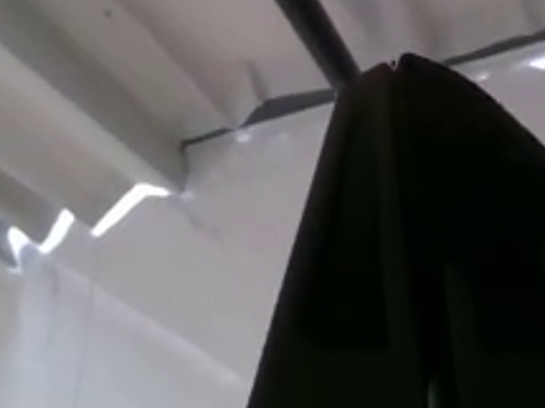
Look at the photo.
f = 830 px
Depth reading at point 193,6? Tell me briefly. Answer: About 146 centimeters from the camera.
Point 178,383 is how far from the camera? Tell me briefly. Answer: It's about 149 centimeters away.
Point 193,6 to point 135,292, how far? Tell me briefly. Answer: About 56 centimeters apart.
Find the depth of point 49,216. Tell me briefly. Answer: Approximately 177 centimeters.
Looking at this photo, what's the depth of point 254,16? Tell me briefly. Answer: Around 149 centimeters.
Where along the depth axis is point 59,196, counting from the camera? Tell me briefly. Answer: Point 59,196 sits about 169 centimeters away.
